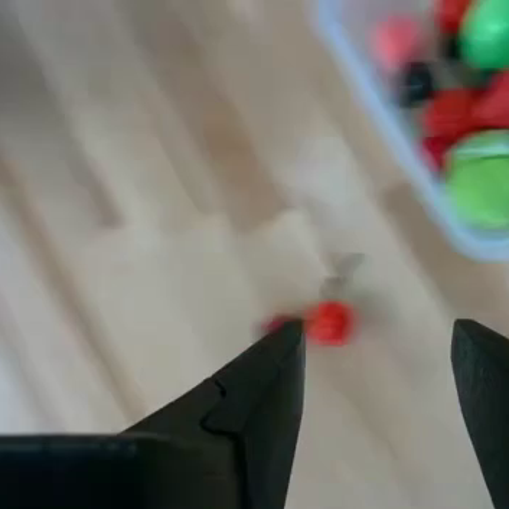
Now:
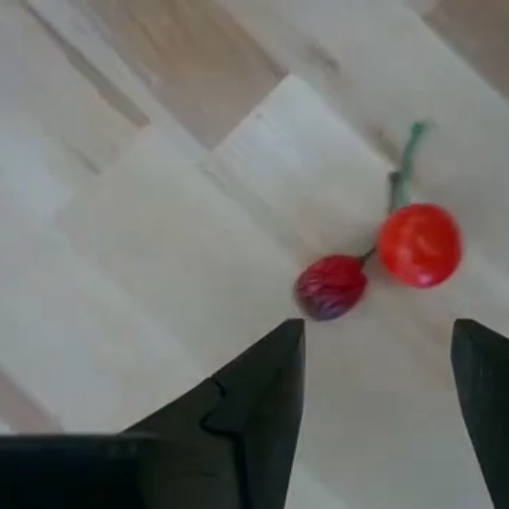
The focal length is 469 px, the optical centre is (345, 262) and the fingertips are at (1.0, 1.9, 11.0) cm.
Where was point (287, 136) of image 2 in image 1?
[281, 242]
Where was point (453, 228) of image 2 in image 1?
[347, 318]
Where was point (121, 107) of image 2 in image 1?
[199, 202]
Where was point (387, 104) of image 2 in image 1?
[341, 239]
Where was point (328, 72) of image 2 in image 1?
[311, 213]
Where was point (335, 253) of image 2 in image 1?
[285, 313]
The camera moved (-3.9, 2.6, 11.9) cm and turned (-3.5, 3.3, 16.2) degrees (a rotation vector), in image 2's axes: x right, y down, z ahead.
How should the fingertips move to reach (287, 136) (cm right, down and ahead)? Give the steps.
In image 1: (281, 242)
Lens distortion: small
With the camera's turn undone = (281, 242) rotated by (3.5, -3.3, -16.2) degrees = (246, 236)
Disparity in y = 236 - 136 = 100 px
Pixels from centre = 236 - 262 = -26 px
Depth = (focal length × move down - pixels from centre × move ahead) / disparity = (469 × 2.6 - (-26) × 11.9) / 100 = (1219.4 - (-309.4)) / 100 = 1528.8 / 100 = 15.3 cm
Right of the camera = (x - centre x) × depth / focal length = (287 - 345) × 15.3 / 469 = -1.9 cm
Down from the camera = (y - centre y) × depth / focal length = (136 - 262) × 15.3 / 469 = -4.1 cm
Offset = (right, down, depth) - fingertips = (-1.9, -4.1, 15.3) - (1.0, 1.9, 11.0) = (-2.9, -6.0, 4.3) cm
Between the fingers? no
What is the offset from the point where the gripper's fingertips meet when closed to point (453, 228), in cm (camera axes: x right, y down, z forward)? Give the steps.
In image 1: (347, 318)
Lens distortion: small
With the camera's turn undone = (347, 318) rotated by (3.5, -3.3, -16.2) degrees = (332, 291)
Disparity in x = 332 - 453 = -121 px
Pixels from centre = 332 - 345 = -13 px
Depth = (focal length × move right - pixels from centre × move ahead) / disparity = (469 × (-3.9) - (-13) × 11.9) / (-121) = (-1829.1 - (-154.7)) / (-121) = -1674.4 / (-121) = 13.8 cm
Right of the camera = (x - centre x) × depth / focal length = (453 - 345) × 13.8 / 469 = 3.2 cm
Down from the camera = (y - centre y) × depth / focal length = (228 - 262) × 13.8 / 469 = -1.0 cm
Offset = (right, down, depth) - fingertips = (3.2, -1.0, 13.8) - (1.0, 1.9, 11.0) = (2.2, -2.9, 2.8) cm
Between the fingers? no
